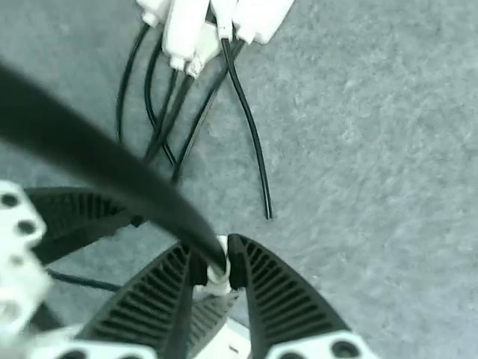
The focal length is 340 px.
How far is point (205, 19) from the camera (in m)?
0.23
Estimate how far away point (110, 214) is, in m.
0.14
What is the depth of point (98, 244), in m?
0.24
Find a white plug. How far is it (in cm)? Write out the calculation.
Pixel: (258, 19)
Edges: (234, 22), (281, 22)
Apparent size = 281 - 234 = 47 px
Real size: about 3.3 cm
Depth = focal length * real size / apparent size = 340 * 3.3 / 47 = 23.9 cm
